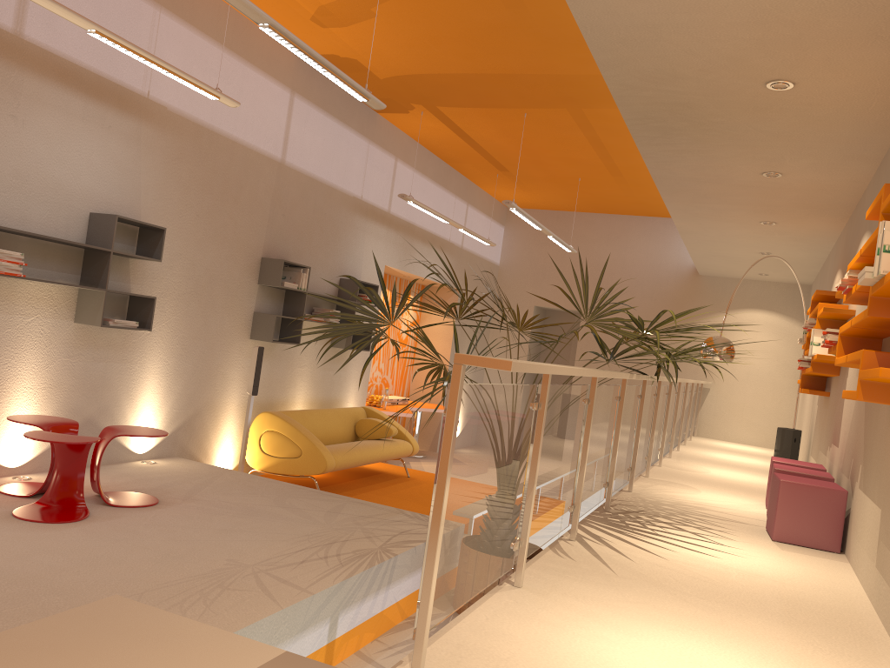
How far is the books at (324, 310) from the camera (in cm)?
829.2
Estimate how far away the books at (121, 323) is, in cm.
560.6
